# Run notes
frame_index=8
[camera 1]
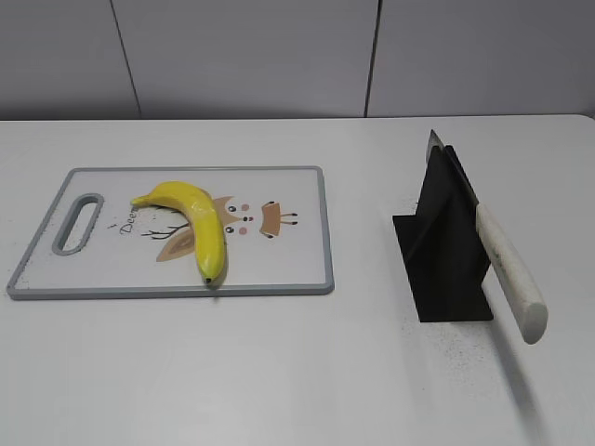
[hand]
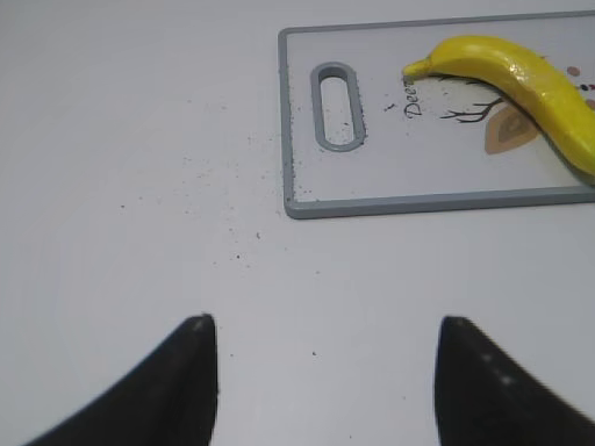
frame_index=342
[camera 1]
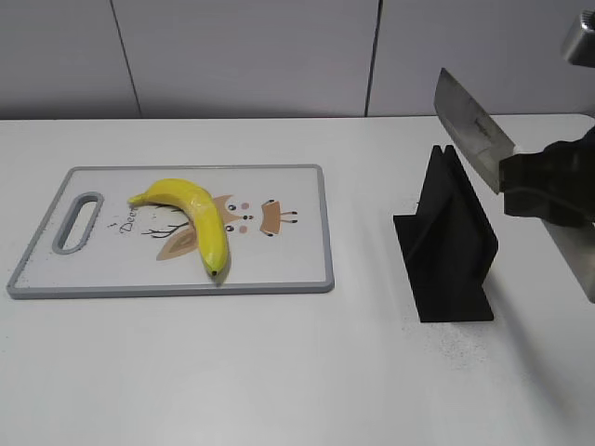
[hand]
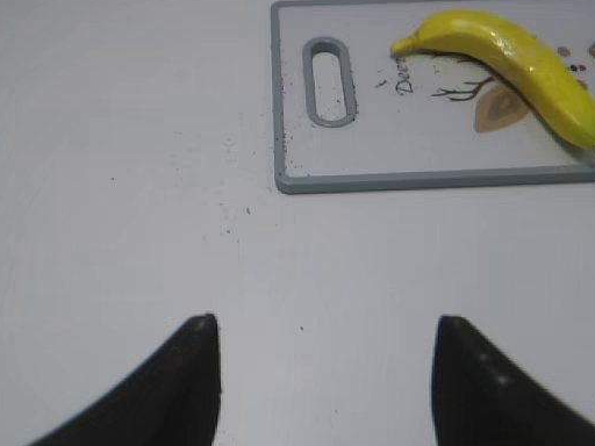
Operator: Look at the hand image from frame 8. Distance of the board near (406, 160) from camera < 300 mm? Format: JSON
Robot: {"result": false}
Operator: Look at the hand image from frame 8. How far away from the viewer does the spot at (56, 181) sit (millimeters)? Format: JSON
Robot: {"result_mm": 462}
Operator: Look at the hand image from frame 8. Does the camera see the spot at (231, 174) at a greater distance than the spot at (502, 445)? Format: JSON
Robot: {"result": true}
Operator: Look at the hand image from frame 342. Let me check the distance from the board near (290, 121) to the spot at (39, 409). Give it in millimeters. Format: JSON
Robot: {"result_mm": 267}
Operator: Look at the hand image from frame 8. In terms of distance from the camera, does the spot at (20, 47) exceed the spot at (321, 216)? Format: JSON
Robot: {"result": true}
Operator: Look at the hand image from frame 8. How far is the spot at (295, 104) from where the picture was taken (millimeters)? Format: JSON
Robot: {"result_mm": 494}
